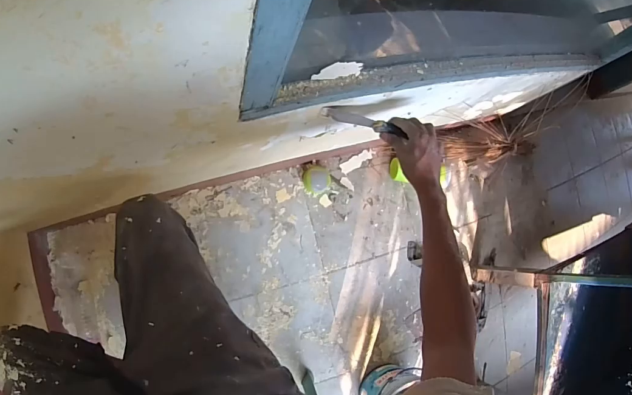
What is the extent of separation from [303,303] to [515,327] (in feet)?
2.608

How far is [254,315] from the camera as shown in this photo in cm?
93.1

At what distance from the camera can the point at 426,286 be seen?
462mm

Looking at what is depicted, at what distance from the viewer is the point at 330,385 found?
95.5 cm

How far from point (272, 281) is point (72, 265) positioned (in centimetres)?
52.4

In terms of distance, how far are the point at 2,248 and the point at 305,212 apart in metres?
0.751

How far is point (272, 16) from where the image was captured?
0.873 feet

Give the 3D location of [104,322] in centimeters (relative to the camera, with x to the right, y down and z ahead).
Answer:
(-53.1, 32.8, 81.1)

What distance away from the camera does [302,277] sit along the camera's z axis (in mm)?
976

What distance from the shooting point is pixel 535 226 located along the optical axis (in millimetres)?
1194

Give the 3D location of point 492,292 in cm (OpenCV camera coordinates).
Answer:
(59.8, 29.8, 110.8)

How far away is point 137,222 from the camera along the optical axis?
504 millimetres

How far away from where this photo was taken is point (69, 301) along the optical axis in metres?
0.750

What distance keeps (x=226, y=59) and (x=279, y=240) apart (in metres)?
0.702

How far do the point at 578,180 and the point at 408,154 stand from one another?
126.2 centimetres

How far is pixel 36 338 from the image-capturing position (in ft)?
1.496

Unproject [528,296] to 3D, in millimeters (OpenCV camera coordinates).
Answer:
(788, 337, 1158)
